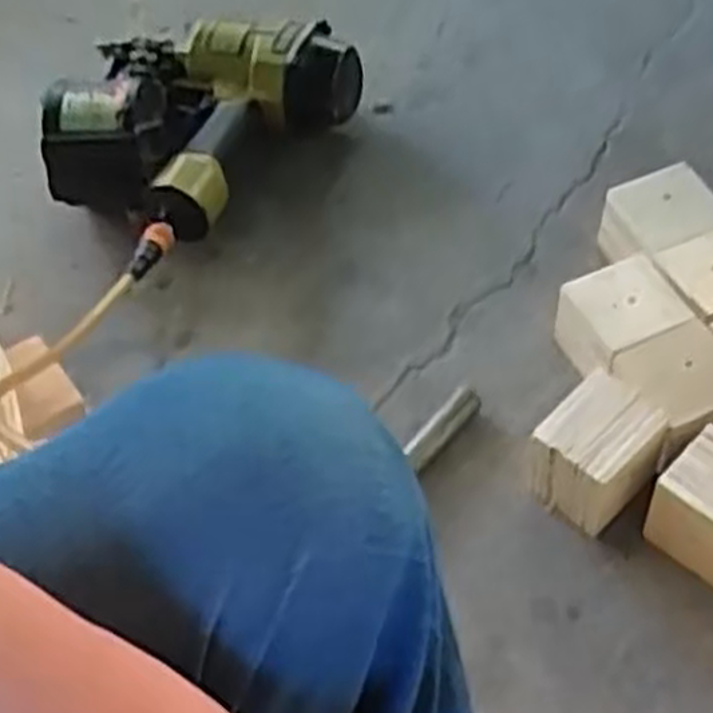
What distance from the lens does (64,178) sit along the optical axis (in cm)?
111.7

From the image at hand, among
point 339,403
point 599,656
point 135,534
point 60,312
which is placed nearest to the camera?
point 135,534

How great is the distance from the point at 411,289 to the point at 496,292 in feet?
0.29

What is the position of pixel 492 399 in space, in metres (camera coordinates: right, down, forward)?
(0.129, 0.040, 0.996)

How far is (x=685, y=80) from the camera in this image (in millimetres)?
1288

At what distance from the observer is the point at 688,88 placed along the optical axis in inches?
50.55

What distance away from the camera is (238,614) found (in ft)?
1.18

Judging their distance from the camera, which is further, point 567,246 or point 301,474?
point 567,246

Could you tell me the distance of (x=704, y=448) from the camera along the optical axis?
0.84 meters

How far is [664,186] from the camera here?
40.84 inches

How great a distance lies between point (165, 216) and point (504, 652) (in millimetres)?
539

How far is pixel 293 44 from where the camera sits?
120.7cm

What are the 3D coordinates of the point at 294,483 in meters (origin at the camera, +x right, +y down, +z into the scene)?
(-0.021, 0.044, 0.366)

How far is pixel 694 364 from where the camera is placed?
35.84 inches

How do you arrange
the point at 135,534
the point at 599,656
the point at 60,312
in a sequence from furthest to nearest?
the point at 60,312 → the point at 599,656 → the point at 135,534

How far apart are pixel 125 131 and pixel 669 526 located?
64.2 cm

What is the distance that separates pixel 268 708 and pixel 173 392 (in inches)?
4.72

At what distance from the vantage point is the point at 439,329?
1040mm

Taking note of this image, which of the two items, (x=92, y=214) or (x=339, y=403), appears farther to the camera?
(x=92, y=214)

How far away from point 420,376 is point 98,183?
0.38 m

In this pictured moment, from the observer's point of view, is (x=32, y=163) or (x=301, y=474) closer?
(x=301, y=474)

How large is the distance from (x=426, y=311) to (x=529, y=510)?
0.29 meters

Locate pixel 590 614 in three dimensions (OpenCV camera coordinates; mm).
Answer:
(191, 210, 838)
